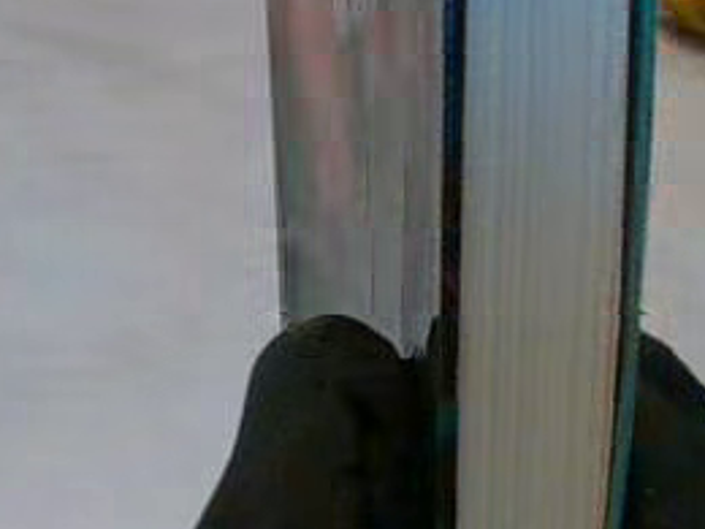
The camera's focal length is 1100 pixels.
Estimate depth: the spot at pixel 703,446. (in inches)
2.9 in
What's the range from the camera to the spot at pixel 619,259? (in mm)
63 mm
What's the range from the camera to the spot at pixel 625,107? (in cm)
6.3 cm
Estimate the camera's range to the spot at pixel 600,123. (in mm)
63 mm
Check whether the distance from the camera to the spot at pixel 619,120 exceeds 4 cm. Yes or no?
yes
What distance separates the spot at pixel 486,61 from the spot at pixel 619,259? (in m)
0.014 m
